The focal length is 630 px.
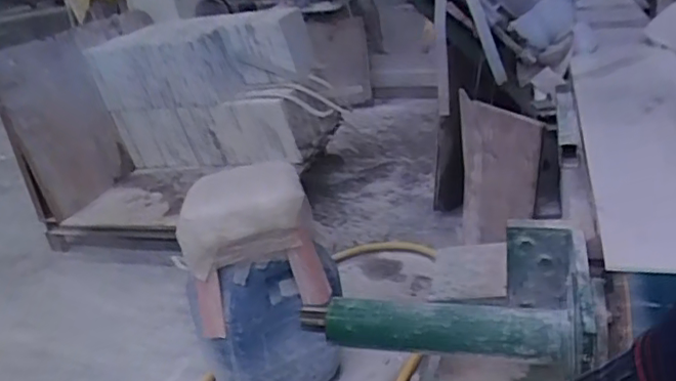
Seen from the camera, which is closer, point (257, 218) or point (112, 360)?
point (257, 218)

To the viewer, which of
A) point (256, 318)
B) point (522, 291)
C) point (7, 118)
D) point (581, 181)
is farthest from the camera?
point (7, 118)

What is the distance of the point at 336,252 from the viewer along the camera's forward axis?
238.8 cm

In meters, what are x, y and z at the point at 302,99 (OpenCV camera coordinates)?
(-0.145, -0.372, 2.577)

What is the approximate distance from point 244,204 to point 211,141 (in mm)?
1090

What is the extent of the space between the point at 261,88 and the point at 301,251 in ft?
3.735

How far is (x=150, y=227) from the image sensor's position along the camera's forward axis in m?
2.371

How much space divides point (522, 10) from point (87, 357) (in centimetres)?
176.4

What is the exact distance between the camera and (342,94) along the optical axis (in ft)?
9.532

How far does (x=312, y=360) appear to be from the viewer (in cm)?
173.2

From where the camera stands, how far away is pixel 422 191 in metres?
2.823

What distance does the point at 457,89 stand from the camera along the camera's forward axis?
6.818 ft

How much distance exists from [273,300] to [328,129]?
1372 millimetres

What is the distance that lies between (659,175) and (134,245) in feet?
6.187

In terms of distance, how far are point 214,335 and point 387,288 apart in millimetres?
805

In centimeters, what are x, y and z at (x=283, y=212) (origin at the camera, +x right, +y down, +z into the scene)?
(-13.4, 5.4, 153.1)

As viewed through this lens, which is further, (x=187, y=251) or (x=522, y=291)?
(x=187, y=251)

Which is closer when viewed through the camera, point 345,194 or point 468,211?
point 468,211

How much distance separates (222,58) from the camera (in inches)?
99.13

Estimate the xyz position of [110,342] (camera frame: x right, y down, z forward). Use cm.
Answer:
(-76.4, 51.0, 210.5)

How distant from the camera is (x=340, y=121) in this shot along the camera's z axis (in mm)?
2946

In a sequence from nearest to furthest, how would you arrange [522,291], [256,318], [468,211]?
1. [522,291]
2. [256,318]
3. [468,211]

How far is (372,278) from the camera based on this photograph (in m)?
2.246
